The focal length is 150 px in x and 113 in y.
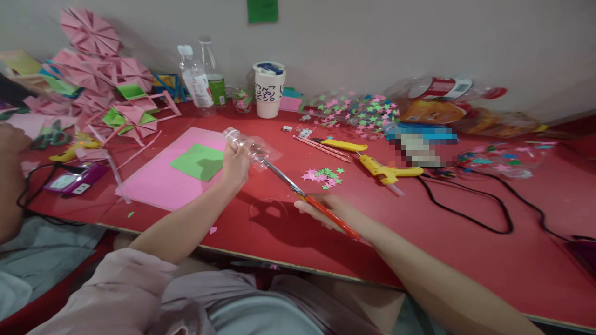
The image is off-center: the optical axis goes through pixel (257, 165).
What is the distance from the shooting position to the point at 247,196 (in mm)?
318

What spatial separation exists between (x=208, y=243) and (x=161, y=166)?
0.849 ft

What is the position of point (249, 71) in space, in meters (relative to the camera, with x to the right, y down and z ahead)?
(-0.026, -0.395, 0.465)

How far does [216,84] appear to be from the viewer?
17.31 inches

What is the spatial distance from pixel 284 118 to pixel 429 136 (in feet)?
1.403

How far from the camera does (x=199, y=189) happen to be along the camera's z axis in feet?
1.082

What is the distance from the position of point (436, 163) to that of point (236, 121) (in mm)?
576

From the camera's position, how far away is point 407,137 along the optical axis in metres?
0.432

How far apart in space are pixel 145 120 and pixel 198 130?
0.455 feet

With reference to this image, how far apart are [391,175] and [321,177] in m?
0.153

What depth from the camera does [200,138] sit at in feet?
1.445

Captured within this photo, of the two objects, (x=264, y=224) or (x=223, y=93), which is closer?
(x=264, y=224)

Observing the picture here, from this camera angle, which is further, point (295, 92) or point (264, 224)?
point (295, 92)

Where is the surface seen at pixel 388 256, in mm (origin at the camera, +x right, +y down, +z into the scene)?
(171, 156, 193)

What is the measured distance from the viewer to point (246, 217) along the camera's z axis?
0.949 ft

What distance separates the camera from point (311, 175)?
0.352 m

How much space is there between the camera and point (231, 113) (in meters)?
0.520

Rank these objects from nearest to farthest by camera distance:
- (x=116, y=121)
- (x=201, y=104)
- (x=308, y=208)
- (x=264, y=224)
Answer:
(x=308, y=208) → (x=264, y=224) → (x=116, y=121) → (x=201, y=104)

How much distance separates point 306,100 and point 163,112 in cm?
51.7

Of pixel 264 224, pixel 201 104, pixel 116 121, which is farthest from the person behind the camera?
pixel 201 104

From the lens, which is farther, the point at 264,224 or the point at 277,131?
the point at 277,131

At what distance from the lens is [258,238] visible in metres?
0.270

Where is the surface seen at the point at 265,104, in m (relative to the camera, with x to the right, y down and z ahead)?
(0.024, -0.251, 0.450)
